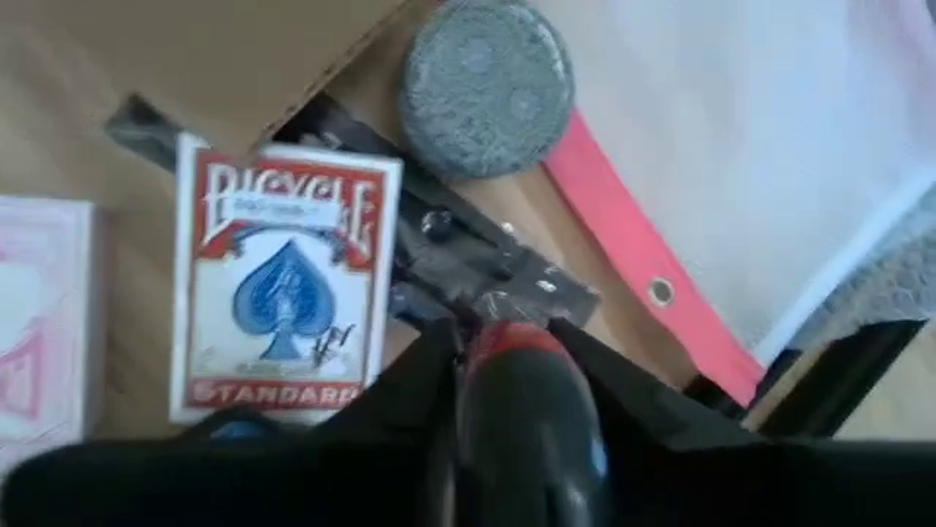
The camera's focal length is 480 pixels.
How far left or right should I steer the arm to line up with the blue Bicycle card deck at pixel (x=285, y=278)? Answer in a sentence. Taken left-right from the claw, the blue Bicycle card deck at pixel (x=285, y=278) is located 7.1 cm to the left.
Distance between end-effector fingertips and the grey disc at pixel (x=483, y=88)? Answer in a sentence. Right now, the grey disc at pixel (x=483, y=88) is 9.4 cm from the gripper tips.
How far forward must the end effector still travel before its fingertips come level with the blue Bicycle card deck at pixel (x=285, y=278)? Answer in a sentence. Counting only the direction the gripper points, the blue Bicycle card deck at pixel (x=285, y=278) is ahead of the jaw tips by 4.9 cm.
